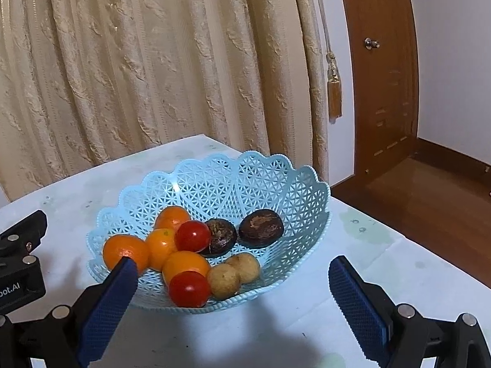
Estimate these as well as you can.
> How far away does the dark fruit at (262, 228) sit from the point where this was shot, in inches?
From the lens, the dark fruit at (262, 228) is about 8.7 inches away.
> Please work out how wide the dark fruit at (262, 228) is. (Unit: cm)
From the image, the width of the dark fruit at (262, 228) is estimated at 4.2 centimetres.
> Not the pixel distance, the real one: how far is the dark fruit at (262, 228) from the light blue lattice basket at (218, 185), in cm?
The straight-line distance between the dark fruit at (262, 228) and the light blue lattice basket at (218, 185) is 10.1 centimetres.
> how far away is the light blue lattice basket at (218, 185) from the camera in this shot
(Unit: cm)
The distance from the camera to the light blue lattice basket at (218, 185) is 30.3 centimetres.
